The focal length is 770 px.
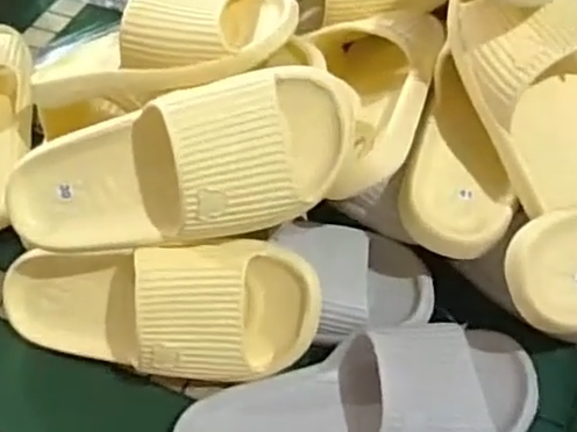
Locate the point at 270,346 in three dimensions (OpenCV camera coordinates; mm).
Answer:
(-13, 95, 561)

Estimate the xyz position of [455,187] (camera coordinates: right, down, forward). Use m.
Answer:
(0.127, -0.022, 0.586)

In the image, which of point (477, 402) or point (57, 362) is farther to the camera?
point (57, 362)

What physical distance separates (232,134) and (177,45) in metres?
0.112

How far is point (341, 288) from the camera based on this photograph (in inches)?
30.13

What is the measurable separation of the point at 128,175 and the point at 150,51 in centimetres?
10.0

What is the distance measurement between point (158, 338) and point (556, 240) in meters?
0.278

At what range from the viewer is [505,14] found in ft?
1.788

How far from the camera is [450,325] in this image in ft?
1.855

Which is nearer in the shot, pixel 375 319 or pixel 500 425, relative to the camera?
pixel 500 425

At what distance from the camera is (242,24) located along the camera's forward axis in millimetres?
606

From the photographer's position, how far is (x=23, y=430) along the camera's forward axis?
0.578 m

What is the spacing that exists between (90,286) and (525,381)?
1.093 ft

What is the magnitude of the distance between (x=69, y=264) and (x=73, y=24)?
15.25 inches

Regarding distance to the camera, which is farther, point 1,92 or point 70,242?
point 1,92

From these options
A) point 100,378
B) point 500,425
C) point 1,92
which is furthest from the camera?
point 1,92

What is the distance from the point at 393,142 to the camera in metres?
0.574

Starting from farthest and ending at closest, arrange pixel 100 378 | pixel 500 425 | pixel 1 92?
pixel 1 92 > pixel 100 378 > pixel 500 425

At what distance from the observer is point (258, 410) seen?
59.7 centimetres

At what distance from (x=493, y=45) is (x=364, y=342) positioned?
9.00 inches

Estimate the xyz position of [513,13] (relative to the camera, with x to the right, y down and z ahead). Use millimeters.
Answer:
(159, -143, 545)

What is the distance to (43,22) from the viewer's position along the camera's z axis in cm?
87.6

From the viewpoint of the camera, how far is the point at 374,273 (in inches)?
24.04
